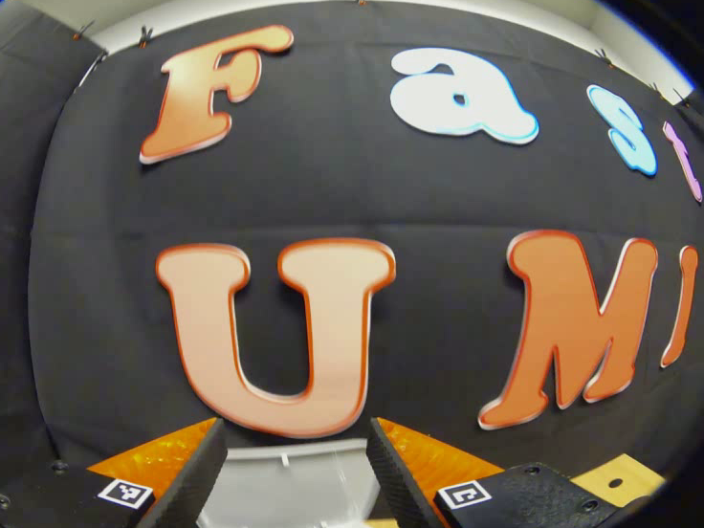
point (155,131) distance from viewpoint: 42.4 cm
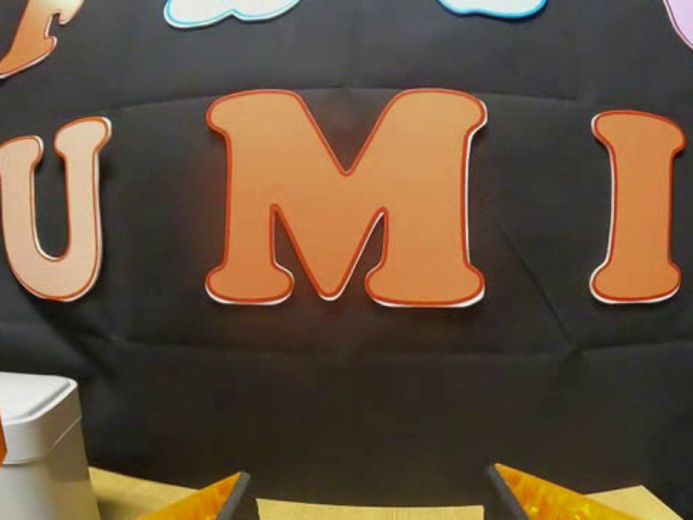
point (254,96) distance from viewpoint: 56.6 cm
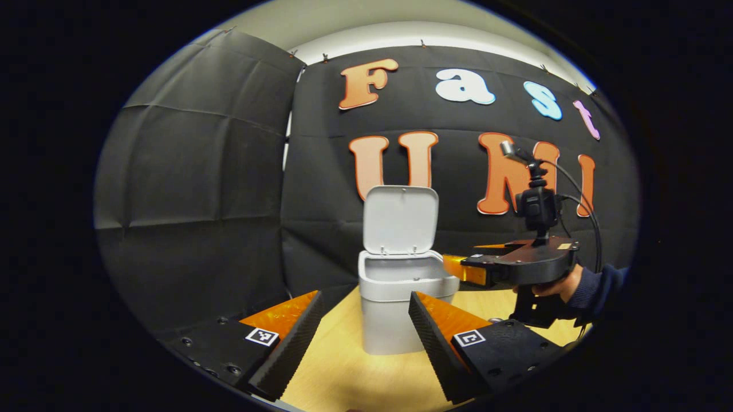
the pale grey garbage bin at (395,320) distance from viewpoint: 31.5 cm
